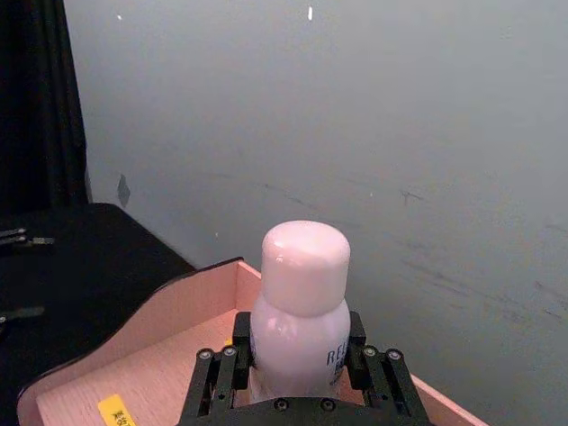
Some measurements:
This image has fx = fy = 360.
closer: the surface at (345, 324) or the surface at (479, 165): The surface at (345, 324)
range to the surface at (279, 368): 13cm
depth to the surface at (319, 158): 37cm
the surface at (22, 79) depth value: 79cm
the surface at (84, 108) camera range: 85cm
the surface at (329, 329) observed depth: 13cm
the surface at (22, 79) / the surface at (479, 165) distance: 95cm
